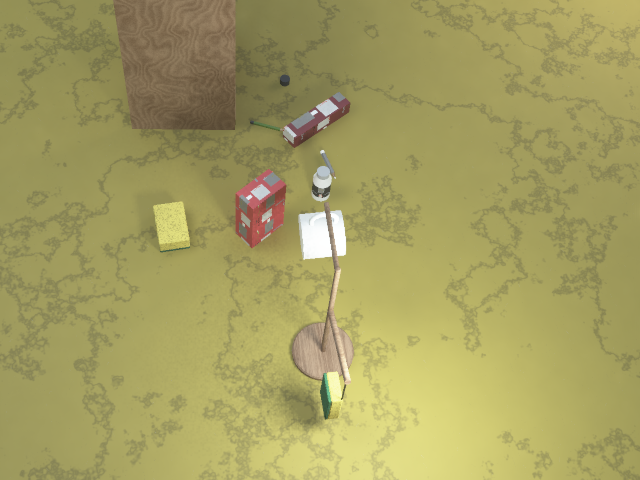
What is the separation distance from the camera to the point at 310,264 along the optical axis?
7.244 ft

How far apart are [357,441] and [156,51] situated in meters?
0.949

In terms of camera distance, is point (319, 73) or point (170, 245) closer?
point (170, 245)

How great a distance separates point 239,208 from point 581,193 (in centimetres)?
85.1

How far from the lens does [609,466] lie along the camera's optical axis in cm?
201.2

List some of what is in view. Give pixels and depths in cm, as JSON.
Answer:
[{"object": "box", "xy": [316, 120], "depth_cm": 237.2}, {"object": "mug", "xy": [320, 235], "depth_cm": 190.5}]

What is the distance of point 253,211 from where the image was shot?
6.839ft

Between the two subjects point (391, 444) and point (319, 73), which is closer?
point (391, 444)

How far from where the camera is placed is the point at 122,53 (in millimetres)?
2136

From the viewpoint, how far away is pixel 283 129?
2361mm

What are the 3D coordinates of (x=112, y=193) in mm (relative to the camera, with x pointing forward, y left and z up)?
(2267, 485, 109)

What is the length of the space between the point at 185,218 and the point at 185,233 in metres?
0.041

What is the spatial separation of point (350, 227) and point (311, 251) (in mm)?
367

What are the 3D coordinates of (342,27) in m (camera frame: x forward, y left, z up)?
(2.592, -0.060, 0.568)

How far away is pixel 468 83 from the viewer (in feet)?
8.279

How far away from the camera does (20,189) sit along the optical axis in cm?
225.3

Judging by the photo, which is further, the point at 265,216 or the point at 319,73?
the point at 319,73

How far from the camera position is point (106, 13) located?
2554 millimetres
